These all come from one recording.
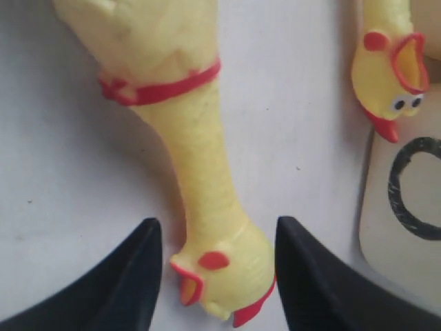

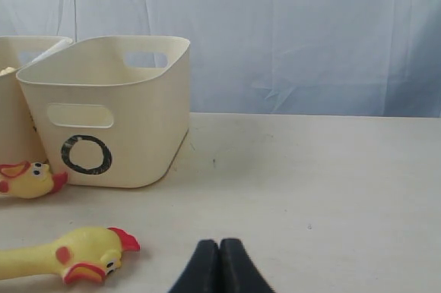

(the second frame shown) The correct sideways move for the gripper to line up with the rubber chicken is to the left.
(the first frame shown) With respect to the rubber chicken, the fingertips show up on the left side of the frame.
